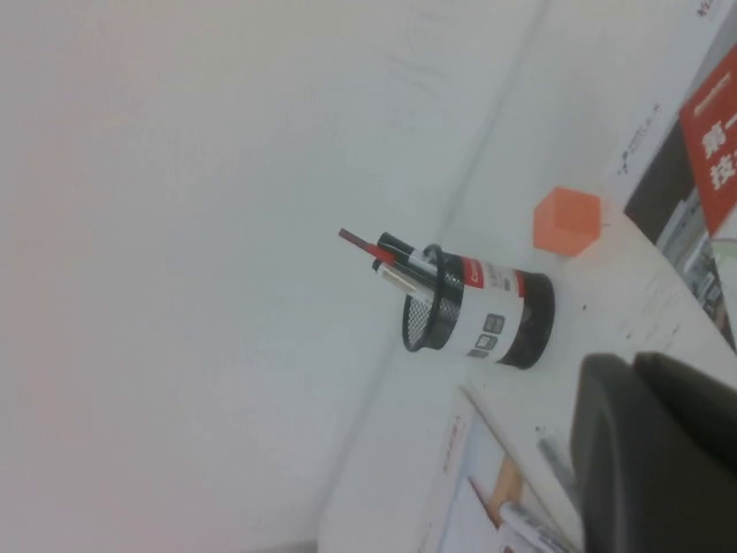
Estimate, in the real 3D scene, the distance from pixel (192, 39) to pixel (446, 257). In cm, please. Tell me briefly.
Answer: approx 38.4 centimeters
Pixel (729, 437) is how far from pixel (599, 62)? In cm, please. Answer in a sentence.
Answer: The distance is about 55.7 centimeters.
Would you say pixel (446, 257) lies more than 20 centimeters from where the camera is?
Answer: Yes.
